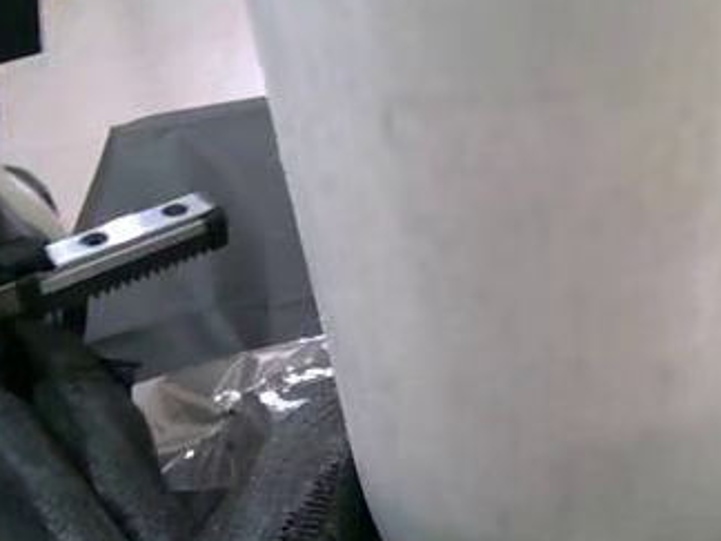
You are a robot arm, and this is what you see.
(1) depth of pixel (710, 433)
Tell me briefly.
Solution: The depth of pixel (710, 433) is 5.7 cm.
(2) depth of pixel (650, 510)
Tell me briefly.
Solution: The depth of pixel (650, 510) is 5.9 cm.
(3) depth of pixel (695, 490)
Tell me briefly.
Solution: The depth of pixel (695, 490) is 5.9 cm.
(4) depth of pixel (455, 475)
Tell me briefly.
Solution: The depth of pixel (455, 475) is 6.1 cm.
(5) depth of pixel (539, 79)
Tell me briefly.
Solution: The depth of pixel (539, 79) is 5.0 cm.
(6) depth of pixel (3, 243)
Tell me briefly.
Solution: The depth of pixel (3, 243) is 19.9 cm.
